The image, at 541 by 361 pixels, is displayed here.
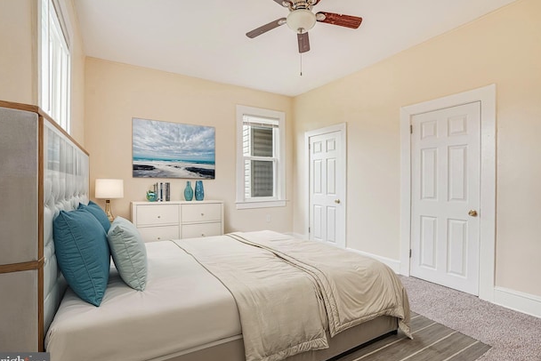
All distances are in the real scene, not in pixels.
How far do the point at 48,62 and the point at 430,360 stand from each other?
3.31m

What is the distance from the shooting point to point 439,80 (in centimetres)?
311

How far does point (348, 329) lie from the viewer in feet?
5.88

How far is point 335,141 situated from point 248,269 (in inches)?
122

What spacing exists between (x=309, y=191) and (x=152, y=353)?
3.97 m

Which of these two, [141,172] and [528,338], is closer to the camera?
[528,338]

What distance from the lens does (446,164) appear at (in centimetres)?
305

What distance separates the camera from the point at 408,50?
11.1ft

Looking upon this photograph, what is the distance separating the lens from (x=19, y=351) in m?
1.01

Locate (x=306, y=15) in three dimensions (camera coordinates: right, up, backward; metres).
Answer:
(0.29, 1.32, -2.24)

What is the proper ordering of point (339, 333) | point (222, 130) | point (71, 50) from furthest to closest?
1. point (222, 130)
2. point (71, 50)
3. point (339, 333)

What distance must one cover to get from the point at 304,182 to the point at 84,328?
13.8ft

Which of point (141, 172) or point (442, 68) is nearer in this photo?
point (442, 68)

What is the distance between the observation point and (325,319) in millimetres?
1648

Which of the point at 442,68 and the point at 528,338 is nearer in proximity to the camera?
the point at 528,338

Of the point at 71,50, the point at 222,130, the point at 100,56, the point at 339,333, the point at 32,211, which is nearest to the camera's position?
the point at 32,211

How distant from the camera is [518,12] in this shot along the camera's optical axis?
2.51 meters

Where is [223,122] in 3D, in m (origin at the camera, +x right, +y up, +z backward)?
(-0.77, 0.96, -4.63)

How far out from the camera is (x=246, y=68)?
156 inches

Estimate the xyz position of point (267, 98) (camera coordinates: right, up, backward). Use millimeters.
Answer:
(-54, 1498, -5095)

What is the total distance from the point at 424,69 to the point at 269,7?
1.95 m

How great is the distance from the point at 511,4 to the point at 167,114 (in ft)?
13.5

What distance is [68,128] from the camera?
2578 millimetres
